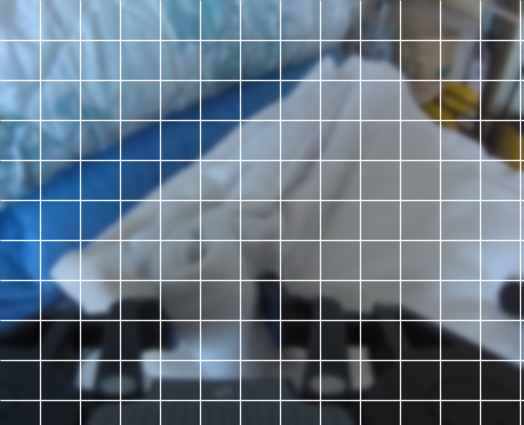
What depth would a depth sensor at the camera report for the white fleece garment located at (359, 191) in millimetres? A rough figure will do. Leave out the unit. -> 208
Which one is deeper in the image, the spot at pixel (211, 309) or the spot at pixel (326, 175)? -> spot at pixel (326, 175)
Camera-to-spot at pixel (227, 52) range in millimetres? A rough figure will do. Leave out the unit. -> 264
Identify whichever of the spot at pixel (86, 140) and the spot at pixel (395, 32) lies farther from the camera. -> spot at pixel (395, 32)
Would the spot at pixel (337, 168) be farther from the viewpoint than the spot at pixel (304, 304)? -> Yes.
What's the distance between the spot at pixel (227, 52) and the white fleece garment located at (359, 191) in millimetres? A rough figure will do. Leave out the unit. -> 154
